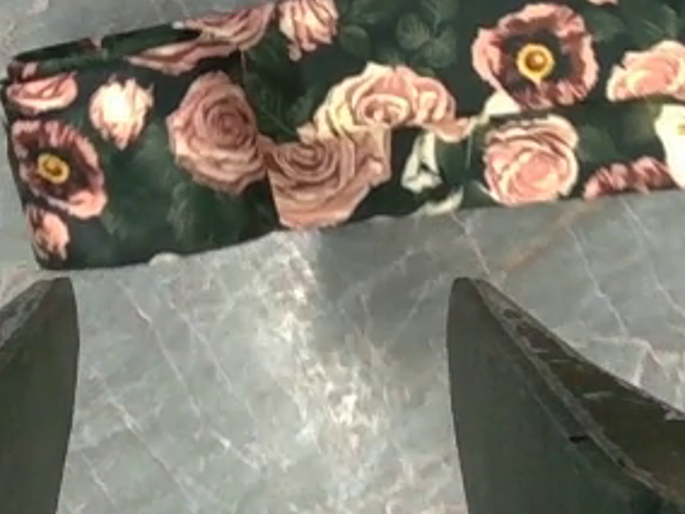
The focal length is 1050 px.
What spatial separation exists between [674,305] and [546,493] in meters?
0.13

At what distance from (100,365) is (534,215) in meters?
0.11

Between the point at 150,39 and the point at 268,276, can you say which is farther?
the point at 268,276

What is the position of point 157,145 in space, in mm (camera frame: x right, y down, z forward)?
(-33, -20, 183)

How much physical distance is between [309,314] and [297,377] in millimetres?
15

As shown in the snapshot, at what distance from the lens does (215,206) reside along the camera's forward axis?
186 mm

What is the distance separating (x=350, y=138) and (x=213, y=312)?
0.05m

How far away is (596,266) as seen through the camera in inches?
8.80

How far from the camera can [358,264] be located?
232 millimetres

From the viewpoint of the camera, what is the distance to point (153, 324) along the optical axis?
242 millimetres

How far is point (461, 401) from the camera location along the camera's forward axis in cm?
13.9

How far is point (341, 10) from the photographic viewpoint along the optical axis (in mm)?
215

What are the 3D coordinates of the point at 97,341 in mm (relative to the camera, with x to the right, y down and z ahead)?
(-58, 20, 245)

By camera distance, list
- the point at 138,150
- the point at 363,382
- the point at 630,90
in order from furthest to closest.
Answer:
1. the point at 363,382
2. the point at 630,90
3. the point at 138,150

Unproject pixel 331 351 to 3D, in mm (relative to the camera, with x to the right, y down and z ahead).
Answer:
(-3, 21, 236)

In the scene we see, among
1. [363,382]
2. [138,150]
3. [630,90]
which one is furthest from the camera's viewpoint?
[363,382]

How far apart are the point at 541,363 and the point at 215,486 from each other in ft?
0.48

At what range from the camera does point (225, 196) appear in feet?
0.61

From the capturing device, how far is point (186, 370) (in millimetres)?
242

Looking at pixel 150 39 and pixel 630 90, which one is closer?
pixel 150 39

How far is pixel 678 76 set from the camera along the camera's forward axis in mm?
205

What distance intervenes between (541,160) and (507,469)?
0.11 meters
